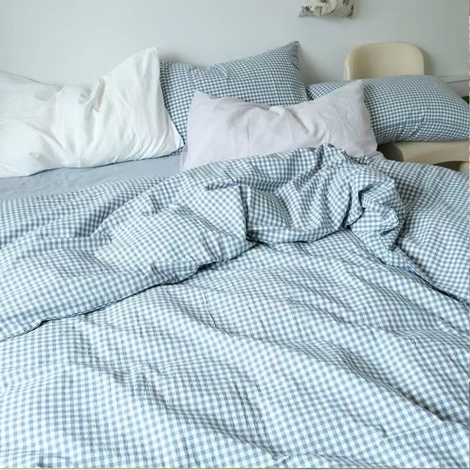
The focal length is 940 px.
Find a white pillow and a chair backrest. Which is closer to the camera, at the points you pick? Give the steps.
White pillow: at (277, 126), depth ≈ 330.6 cm
Chair backrest: at (384, 60), depth ≈ 423.0 cm
Comparison: 330.6 < 423.0
Closer: white pillow
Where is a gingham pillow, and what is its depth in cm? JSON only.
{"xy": [409, 108], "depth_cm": 365.1}
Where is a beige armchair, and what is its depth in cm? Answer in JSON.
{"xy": [394, 66], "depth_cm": 424.0}
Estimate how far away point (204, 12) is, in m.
3.855
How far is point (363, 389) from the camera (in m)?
2.358
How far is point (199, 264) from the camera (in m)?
2.721
